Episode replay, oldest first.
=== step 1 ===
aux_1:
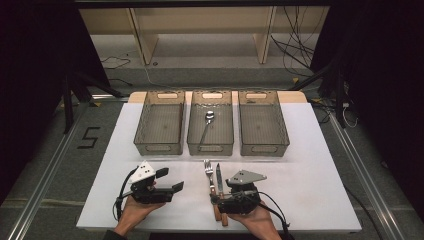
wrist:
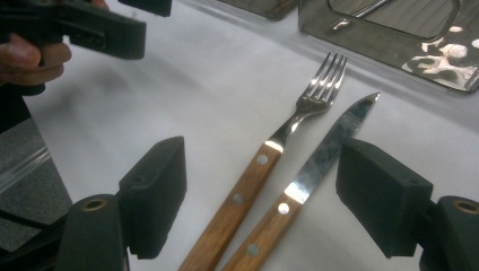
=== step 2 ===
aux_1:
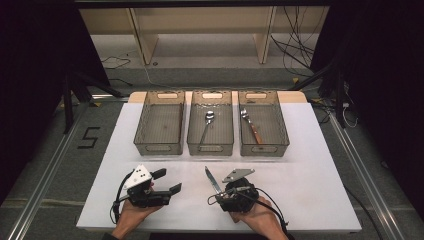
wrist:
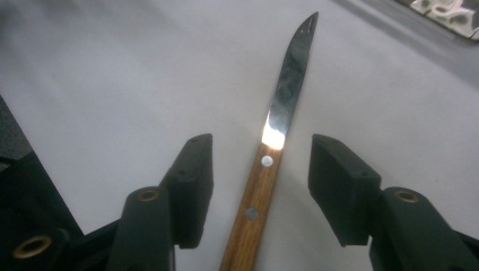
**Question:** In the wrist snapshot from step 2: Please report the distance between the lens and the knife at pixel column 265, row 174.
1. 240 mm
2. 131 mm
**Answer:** 2. 131 mm

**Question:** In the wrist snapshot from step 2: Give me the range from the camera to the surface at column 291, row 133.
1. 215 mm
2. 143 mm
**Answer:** 2. 143 mm

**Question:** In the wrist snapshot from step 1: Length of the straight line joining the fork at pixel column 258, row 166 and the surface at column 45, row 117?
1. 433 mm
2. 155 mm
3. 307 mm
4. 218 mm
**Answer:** 4. 218 mm

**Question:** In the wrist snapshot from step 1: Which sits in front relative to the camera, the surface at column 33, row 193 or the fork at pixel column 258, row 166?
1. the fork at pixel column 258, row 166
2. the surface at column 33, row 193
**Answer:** 1. the fork at pixel column 258, row 166

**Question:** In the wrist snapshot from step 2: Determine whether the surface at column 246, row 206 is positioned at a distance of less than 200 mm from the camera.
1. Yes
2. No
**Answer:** 1. Yes

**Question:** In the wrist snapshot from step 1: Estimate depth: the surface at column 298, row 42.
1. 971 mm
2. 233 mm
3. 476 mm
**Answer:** 2. 233 mm

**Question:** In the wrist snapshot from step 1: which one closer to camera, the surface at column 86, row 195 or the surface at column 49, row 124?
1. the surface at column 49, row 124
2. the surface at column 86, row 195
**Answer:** 2. the surface at column 86, row 195

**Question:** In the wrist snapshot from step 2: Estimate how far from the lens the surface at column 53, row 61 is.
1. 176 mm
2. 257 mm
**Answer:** 1. 176 mm

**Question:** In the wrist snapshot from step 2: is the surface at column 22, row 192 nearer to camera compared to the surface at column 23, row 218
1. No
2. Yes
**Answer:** 1. No

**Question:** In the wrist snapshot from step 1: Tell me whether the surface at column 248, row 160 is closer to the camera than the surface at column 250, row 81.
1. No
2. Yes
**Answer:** 2. Yes

